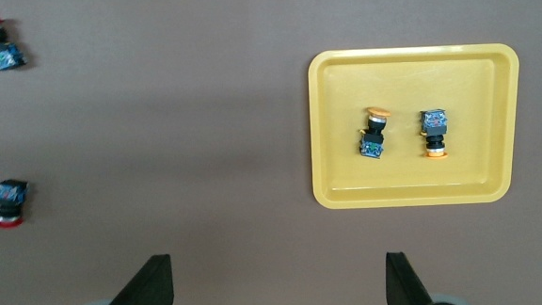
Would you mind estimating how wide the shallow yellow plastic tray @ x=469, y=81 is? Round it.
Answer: About 33 cm, judging by the image.
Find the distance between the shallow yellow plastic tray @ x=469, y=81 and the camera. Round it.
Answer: It's about 60 cm away.
